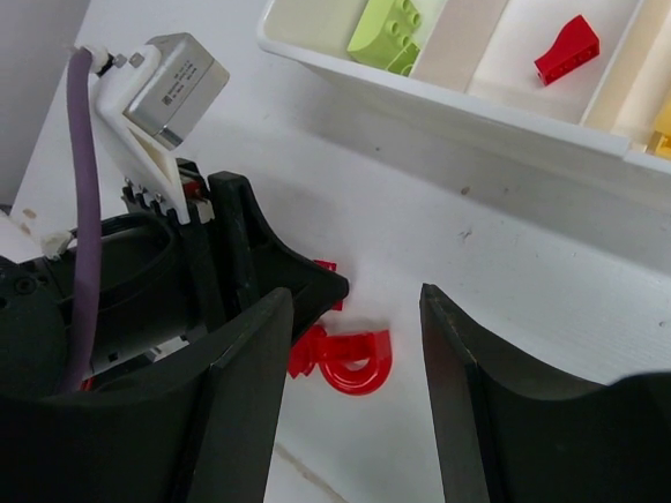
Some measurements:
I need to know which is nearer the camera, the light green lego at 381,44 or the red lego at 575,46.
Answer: The red lego
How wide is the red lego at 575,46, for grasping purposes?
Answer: Roughly 0.019 m
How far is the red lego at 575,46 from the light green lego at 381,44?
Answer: Roughly 0.115 m
